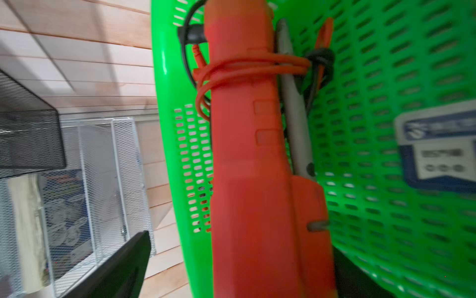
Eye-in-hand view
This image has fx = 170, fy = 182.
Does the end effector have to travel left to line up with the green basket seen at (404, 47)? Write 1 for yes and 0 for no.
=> 0
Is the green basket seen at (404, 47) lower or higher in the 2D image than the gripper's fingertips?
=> higher
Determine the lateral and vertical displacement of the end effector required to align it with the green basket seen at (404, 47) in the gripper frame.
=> right by 0.084 metres, up by 0.092 metres
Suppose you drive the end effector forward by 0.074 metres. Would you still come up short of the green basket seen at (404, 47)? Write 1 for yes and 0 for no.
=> 0
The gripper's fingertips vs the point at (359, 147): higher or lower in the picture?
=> lower
